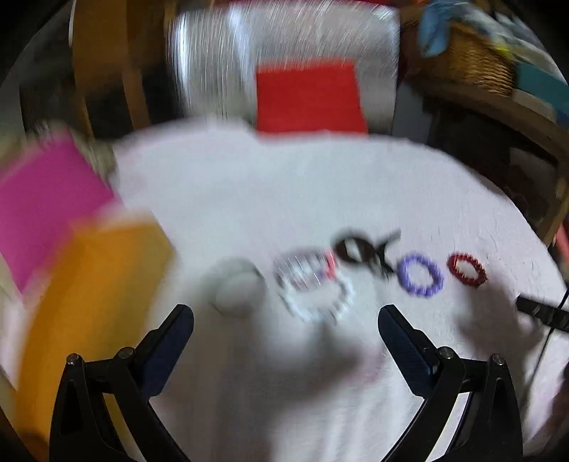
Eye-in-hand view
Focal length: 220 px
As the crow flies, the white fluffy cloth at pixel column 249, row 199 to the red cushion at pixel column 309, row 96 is 579mm.
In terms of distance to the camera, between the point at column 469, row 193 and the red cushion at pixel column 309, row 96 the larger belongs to the red cushion at pixel column 309, row 96.
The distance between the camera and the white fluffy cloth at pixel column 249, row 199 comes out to 355mm.
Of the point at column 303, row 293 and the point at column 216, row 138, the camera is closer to the point at column 303, row 293.
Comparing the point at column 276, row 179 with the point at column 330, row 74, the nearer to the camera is the point at column 276, row 179.
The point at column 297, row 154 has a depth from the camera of 499mm.
